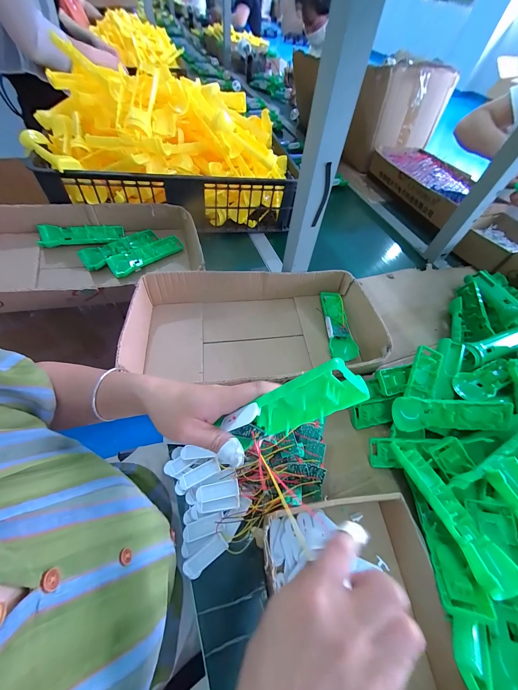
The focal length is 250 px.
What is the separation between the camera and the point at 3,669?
0.13m

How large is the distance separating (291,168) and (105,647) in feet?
3.06

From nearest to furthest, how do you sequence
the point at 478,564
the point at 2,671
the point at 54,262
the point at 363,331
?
the point at 2,671
the point at 478,564
the point at 363,331
the point at 54,262

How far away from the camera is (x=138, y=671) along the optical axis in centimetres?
18.2

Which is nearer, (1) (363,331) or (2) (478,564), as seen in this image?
(2) (478,564)

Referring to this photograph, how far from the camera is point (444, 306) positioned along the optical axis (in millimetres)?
608

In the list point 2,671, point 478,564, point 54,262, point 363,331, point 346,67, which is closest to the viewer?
point 2,671

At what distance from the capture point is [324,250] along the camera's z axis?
1.22 meters

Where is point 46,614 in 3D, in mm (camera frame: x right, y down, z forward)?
(-136, 174, 161)

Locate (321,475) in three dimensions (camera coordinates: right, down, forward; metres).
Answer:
(0.082, 0.172, 0.330)

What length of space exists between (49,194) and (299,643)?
2.416ft

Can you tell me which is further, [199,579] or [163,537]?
[199,579]

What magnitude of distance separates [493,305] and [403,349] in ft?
0.77

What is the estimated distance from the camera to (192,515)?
1.101ft

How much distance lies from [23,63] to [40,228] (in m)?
0.51

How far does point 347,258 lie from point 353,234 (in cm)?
13.9

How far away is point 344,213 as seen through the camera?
1033 mm

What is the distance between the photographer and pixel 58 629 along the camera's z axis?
0.16 meters

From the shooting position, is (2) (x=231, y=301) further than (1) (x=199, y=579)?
Yes

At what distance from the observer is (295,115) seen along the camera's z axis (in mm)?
1375

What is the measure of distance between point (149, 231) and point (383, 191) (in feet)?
2.83

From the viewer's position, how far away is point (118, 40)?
0.91 m

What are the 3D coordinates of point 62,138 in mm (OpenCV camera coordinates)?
(-429, -452, 548)
